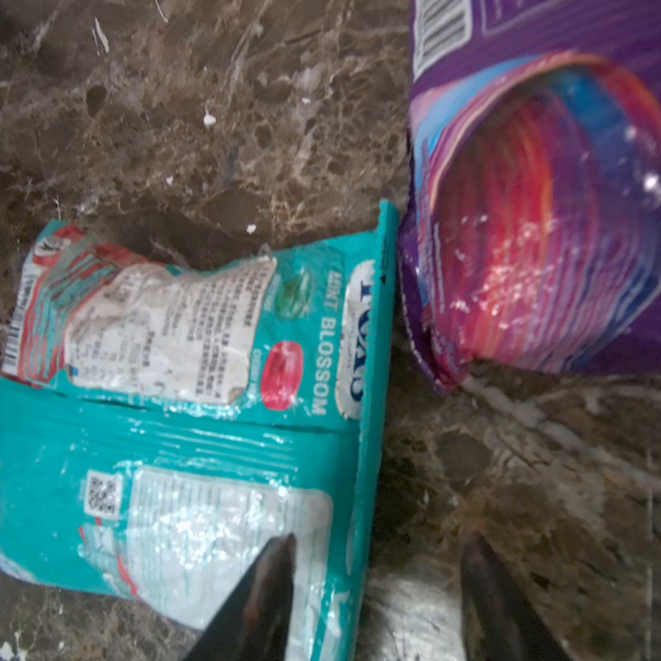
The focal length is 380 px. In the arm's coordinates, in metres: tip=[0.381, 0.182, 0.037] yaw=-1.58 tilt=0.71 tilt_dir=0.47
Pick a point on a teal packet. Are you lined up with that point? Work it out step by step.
Teal packet: pixel (192, 393)
Where the gripper would land if lowered straight down: (407, 524)
Gap right in the picture ≈ -0.051 m
Gap up in the picture ≈ 0.038 m
Picture right, in the arm's axes = (cos(yaw), sin(yaw)) = (cos(-1.58), sin(-1.58)) = (-0.009, -1.000)
Picture up, in the arm's axes = (-sin(yaw), cos(yaw)) = (1.000, -0.009)
Move = gap right × picture right + gap up × picture up = -0.051 × (-0.009, -1.000) + 0.038 × (1.000, -0.009) = (0.038, 0.051) m
Goal = tip + move = (0.381, 0.182) + (0.038, 0.051) = (0.419, 0.233) m
Distance to move = √(0.038² + 0.051²) = 0.064 m
Lined up (within 0.02 m)? 0.064 ≥ 0.02, so no
